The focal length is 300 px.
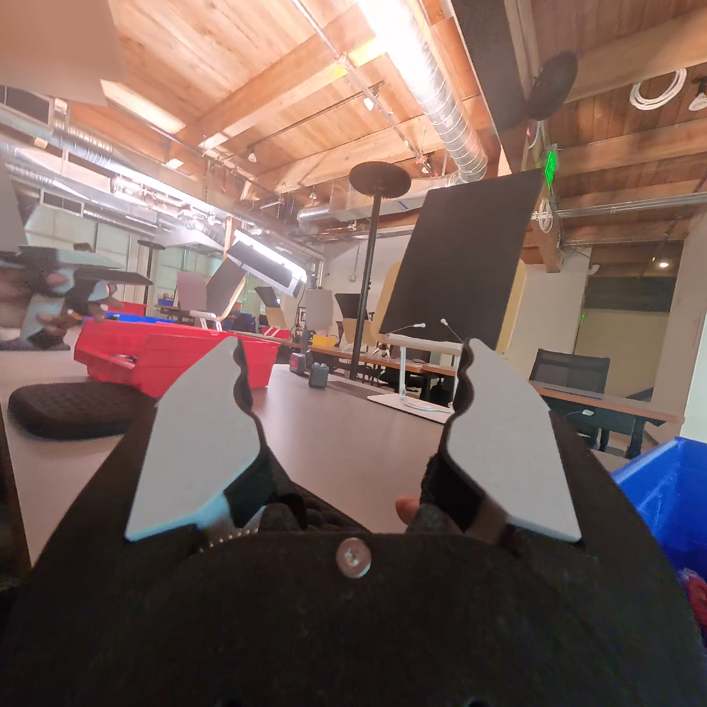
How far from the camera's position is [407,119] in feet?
11.160

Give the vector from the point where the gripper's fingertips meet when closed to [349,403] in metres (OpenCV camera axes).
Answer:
(-0.008, 0.117, 0.506)

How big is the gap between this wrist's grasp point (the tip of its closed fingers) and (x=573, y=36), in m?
3.749

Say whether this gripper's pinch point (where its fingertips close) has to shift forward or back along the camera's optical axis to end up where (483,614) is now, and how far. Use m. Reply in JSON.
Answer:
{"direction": "back", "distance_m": 0.101}

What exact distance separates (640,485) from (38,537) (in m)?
0.354

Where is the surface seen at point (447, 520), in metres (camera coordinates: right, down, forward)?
(0.021, 0.037, 0.065)

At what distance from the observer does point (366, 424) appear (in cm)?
51.3

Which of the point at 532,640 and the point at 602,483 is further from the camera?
the point at 602,483

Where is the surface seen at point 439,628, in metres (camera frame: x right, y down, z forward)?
(0.012, 0.039, 0.042)

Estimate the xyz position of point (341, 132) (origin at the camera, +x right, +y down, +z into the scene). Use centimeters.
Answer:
(-15.4, -284.5, 381.6)

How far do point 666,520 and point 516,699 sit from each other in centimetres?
35.5

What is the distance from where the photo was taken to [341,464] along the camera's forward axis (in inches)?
13.36

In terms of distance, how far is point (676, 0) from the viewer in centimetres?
203.5

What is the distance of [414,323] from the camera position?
28.33 inches

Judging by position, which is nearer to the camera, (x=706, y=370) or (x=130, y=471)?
(x=130, y=471)

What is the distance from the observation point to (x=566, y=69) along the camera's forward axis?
2162 millimetres

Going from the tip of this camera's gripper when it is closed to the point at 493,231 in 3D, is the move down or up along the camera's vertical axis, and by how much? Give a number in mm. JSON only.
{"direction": "up", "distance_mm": 270}

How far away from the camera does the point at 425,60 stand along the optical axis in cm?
190.1

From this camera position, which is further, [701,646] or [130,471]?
[130,471]

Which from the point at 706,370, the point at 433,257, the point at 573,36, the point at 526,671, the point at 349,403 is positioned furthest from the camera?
the point at 706,370

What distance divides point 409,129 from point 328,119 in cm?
102.1

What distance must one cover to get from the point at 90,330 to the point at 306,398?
1.346 feet

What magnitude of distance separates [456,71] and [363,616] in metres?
3.756

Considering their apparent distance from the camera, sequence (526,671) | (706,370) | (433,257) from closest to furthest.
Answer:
(526,671), (433,257), (706,370)

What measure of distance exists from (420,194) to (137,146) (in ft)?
13.103

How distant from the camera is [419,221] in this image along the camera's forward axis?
814 millimetres

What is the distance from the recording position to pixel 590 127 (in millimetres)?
3199
